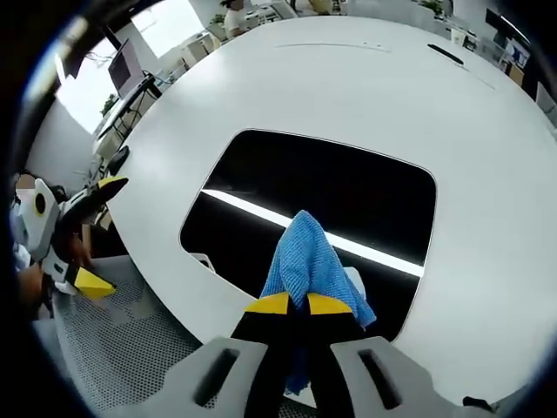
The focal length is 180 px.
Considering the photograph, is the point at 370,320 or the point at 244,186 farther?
the point at 244,186

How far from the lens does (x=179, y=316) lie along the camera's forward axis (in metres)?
0.150

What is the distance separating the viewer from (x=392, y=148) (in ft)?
0.513

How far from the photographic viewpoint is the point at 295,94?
0.227 meters

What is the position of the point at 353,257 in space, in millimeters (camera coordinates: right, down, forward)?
(49, 35, 127)

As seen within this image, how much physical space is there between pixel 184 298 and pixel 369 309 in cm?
17.5

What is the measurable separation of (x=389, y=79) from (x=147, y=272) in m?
0.458

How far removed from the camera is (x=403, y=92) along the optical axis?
186 millimetres

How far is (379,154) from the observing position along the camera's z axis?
15.3cm

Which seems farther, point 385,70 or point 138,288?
point 385,70

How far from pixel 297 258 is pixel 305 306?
1.15 inches

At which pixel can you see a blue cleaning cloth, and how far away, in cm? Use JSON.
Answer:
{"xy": [306, 258], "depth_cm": 10.7}

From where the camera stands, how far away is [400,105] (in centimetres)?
17.7

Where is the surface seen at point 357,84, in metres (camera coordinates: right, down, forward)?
(0.103, -0.186, 0.209)

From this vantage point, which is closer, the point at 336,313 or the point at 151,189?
the point at 336,313

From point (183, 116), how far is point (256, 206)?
310mm

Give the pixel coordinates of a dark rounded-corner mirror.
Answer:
(331,192)

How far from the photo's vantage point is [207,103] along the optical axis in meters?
0.294

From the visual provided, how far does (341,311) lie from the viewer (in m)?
0.079
